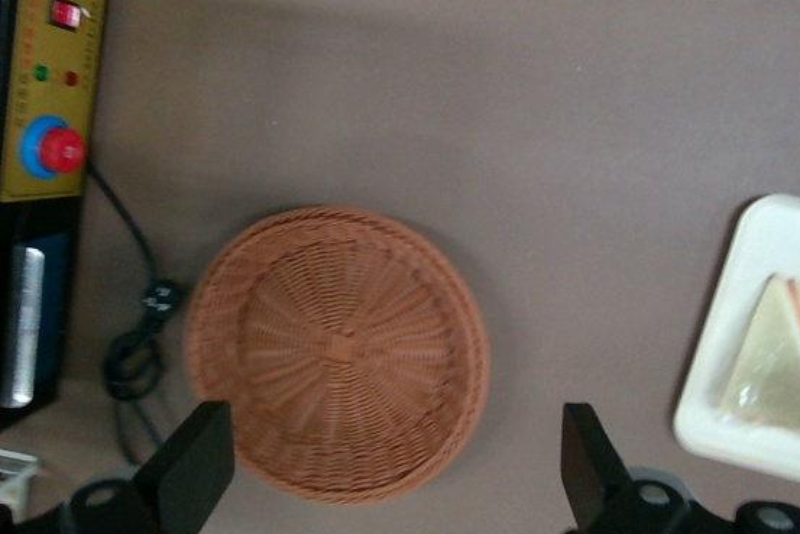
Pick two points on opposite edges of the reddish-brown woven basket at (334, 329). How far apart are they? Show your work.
Actual size ≈ 29.3 cm
Opposite edges: (258, 223), (422, 484)
Size in the image = √((422 - 258)² + (484 - 223)²) = 308 px
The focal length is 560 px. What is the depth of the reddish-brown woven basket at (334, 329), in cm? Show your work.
Depth = focal length · actual size / size in the image = 560 · 29.3 / 308 = 53.3 cm
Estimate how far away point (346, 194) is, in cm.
56.3
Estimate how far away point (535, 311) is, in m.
0.563
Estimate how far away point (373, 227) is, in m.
0.505
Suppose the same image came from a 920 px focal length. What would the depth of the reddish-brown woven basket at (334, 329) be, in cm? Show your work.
Depth = focal length · actual size / size in the image = 920 · 29.3 / 308 = 87.5 cm
